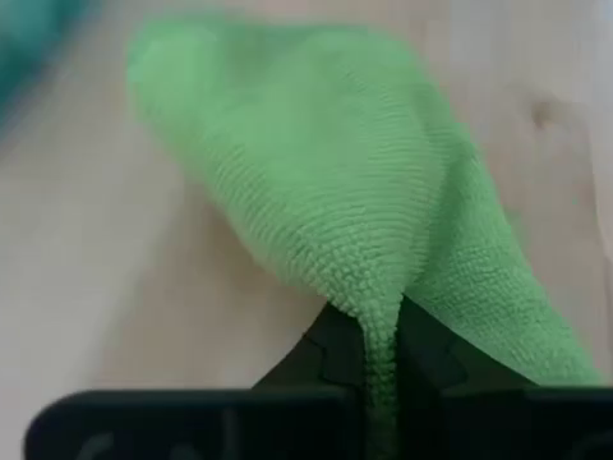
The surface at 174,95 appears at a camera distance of fourteen centimetres.
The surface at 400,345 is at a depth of seven centimetres.
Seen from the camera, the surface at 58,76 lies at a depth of twenty-two centimetres.
